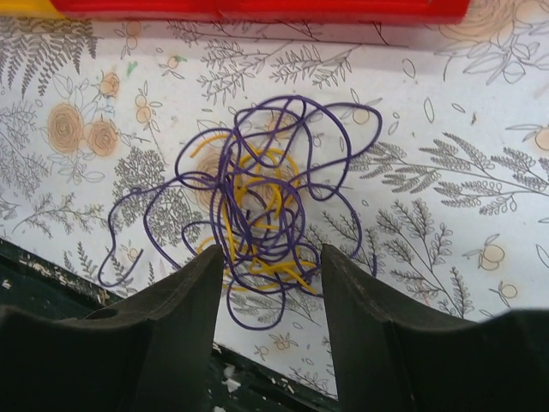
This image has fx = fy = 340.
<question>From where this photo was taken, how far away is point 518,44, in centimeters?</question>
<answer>Roughly 15.9 centimeters.</answer>
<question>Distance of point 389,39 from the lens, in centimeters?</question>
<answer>Roughly 17.8 centimeters.</answer>
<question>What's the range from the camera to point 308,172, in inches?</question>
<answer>Roughly 7.7 inches.</answer>
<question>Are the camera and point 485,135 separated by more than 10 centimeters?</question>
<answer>Yes.</answer>
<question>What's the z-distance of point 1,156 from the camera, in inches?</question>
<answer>Roughly 11.7 inches.</answer>
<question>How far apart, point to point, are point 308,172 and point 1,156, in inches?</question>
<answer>Roughly 11.2 inches.</answer>
